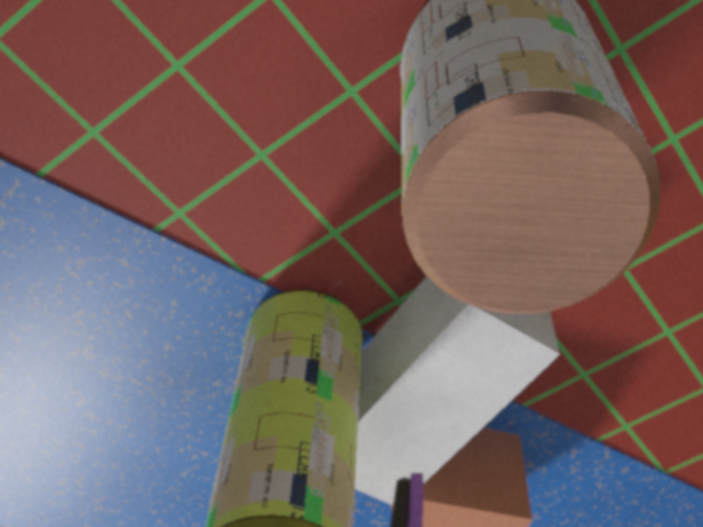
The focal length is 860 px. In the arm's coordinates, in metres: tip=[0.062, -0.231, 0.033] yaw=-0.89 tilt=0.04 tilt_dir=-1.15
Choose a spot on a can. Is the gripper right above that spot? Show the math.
Can: pixel (519, 149)
Going straight down, the gripper lands at: (547, 152)
Gap right in the image ≈ -0.007 m
Gap up in the image ≈ 0.001 m
Image right, in the arm's axes = (cos(yaw), sin(yaw)) = (cos(-0.89), sin(-0.89)) = (0.629, -0.777)
Image up, in the arm's axes = (-sin(yaw), cos(yaw)) = (0.777, 0.629)
Move = gap right × image right + gap up × image up = -0.007 × (0.629, -0.777) + 0.001 × (0.777, 0.629) = (-0.004, 0.006) m
Goal = tip + move = (0.062, -0.231) + (-0.004, 0.006) = (0.058, -0.225) m
Distance to move = √((-0.004)² + 0.006²) = 0.007 m
Lined up (within 0.02 m)? 0.007 < 0.02, so yes
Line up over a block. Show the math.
Block: pixel (440, 382)
Going straight down, the gripper lands at: (547, 152)
Gap right in the image ≈ -0.022 m
Gap up in the image ≈ -0.140 m
Image right, in the arm's axes = (cos(yaw), sin(yaw)) = (cos(-0.89), sin(-0.89)) = (0.629, -0.777)
Image up, in the arm's axes = (-sin(yaw), cos(yaw)) = (0.777, 0.629)
Move = gap right × image right + gap up × image up = -0.022 × (0.629, -0.777) + (-0.140) × (0.777, 0.629) = (-0.123, -0.071) m
Goal = tip + move = (0.062, -0.231) + (-0.123, -0.071) = (-0.061, -0.302) m
Distance to move = √((-0.123)² + (-0.071)²) = 0.142 m
Lined up to begin with (within 0.02 m)? 0.142 ≥ 0.02, so no
